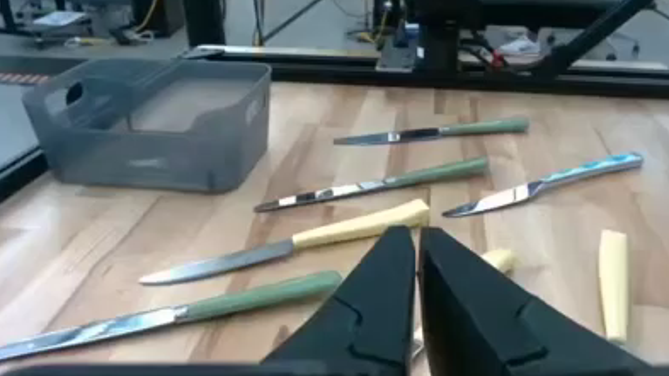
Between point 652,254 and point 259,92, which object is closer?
point 652,254

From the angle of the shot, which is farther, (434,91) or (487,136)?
(434,91)

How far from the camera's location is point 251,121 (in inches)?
19.51

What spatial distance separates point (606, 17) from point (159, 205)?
0.572 metres

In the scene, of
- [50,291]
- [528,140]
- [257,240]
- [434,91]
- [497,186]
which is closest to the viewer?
[50,291]

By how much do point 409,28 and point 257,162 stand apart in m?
0.385

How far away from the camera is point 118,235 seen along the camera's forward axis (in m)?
0.433

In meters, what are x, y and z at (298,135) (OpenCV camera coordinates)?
(-0.038, -0.058, 0.599)

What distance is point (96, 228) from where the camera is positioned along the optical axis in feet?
1.446

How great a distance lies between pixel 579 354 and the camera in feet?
0.192

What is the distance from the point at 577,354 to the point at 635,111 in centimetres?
69.0

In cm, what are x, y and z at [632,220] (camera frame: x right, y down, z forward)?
(24.1, 2.6, 43.4)

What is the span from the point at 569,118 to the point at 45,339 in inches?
21.98

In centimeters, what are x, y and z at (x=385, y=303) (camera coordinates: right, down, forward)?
(0.7, 1.5, 7.3)

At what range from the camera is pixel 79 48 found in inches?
164.51

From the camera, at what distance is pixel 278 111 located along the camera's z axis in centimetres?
66.3

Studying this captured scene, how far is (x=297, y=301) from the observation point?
0.359 m

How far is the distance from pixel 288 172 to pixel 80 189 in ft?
0.597

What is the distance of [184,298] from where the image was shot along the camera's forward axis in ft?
1.203

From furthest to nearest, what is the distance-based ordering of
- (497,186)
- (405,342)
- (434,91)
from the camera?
1. (434,91)
2. (497,186)
3. (405,342)

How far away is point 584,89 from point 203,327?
1.911 ft

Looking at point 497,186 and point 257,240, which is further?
point 497,186

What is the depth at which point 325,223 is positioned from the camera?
44.1 cm
